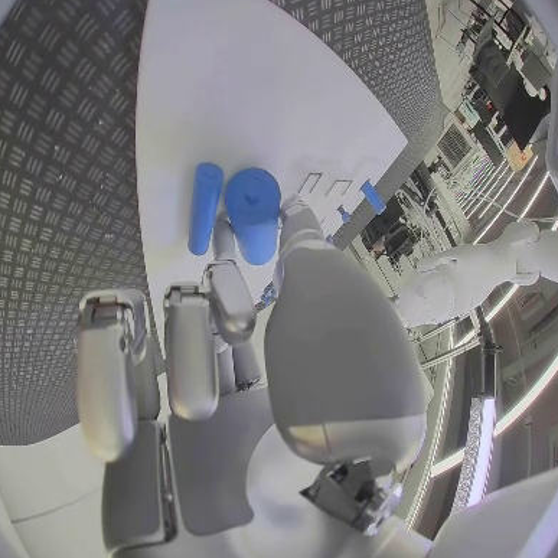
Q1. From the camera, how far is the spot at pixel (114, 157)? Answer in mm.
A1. 58

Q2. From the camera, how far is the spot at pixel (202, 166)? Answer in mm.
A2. 83

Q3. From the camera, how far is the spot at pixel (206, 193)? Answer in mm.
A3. 87

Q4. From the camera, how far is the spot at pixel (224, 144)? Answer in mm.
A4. 89

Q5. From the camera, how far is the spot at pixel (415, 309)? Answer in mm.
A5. 311

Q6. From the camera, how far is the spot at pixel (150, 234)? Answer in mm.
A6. 97

